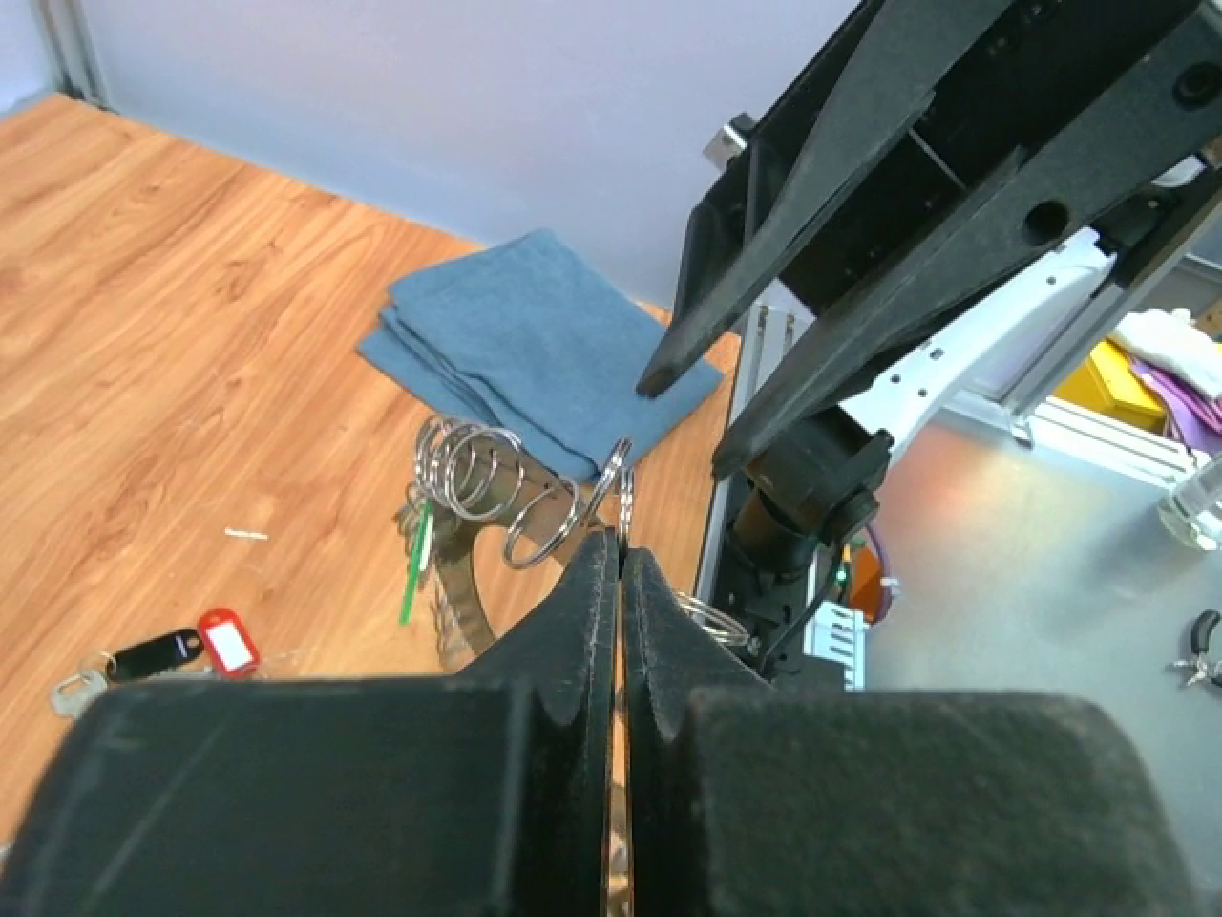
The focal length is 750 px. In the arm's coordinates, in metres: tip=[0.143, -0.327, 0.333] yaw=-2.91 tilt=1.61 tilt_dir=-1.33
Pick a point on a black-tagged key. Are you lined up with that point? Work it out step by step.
Black-tagged key: at (180, 648)
Going straight down, the gripper lands at: (483, 909)
Gap right in the image ≈ -0.189 m
Gap up in the image ≈ 0.114 m
Image right, in the arm's axes = (cos(yaw), sin(yaw)) = (cos(-2.91), sin(-2.91)) = (-0.973, -0.230)
Image up, in the arm's axes = (-sin(yaw), cos(yaw)) = (0.230, -0.973)
Move = gap right × image right + gap up × image up = -0.189 × (-0.973, -0.230) + 0.114 × (0.230, -0.973) = (0.210, -0.067) m
New position = tip + move = (0.143, -0.327) + (0.210, -0.067) = (0.353, -0.394) m
Distance to move = √(0.210² + (-0.067)²) = 0.220 m
Lined up (within 0.02 m)? 0.220 ≥ 0.02, so no
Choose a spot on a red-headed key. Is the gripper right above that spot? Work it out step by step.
Red-headed key: at (222, 631)
Going straight down, the gripper lands at: (483, 909)
Gap right in the image ≈ -0.171 m
Gap up in the image ≈ 0.129 m
Image right, in the arm's axes = (cos(yaw), sin(yaw)) = (cos(-2.91), sin(-2.91)) = (-0.973, -0.230)
Image up, in the arm's axes = (-sin(yaw), cos(yaw)) = (0.230, -0.973)
Move = gap right × image right + gap up × image up = -0.171 × (-0.973, -0.230) + 0.129 × (0.230, -0.973) = (0.196, -0.086) m
New position = tip + move = (0.143, -0.327) + (0.196, -0.086) = (0.339, -0.413) m
Distance to move = √(0.196² + (-0.086)²) = 0.214 m
Lined up (within 0.02 m)? 0.214 ≥ 0.02, so no
